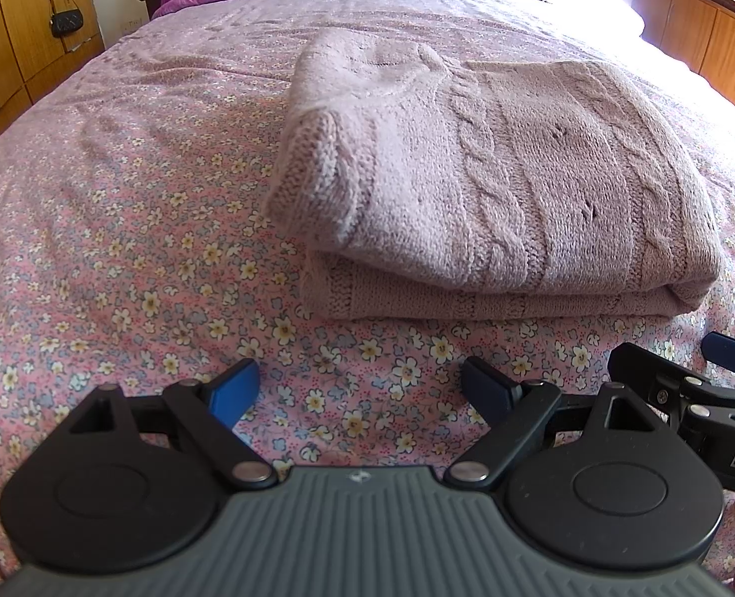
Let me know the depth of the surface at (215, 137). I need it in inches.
The camera is 8.8 inches from the surface at (215, 137).

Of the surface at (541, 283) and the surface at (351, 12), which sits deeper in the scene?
The surface at (351, 12), by depth.

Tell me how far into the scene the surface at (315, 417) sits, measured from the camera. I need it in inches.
About 5.1 inches.

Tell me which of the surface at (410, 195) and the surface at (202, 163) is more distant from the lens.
I think the surface at (202, 163).

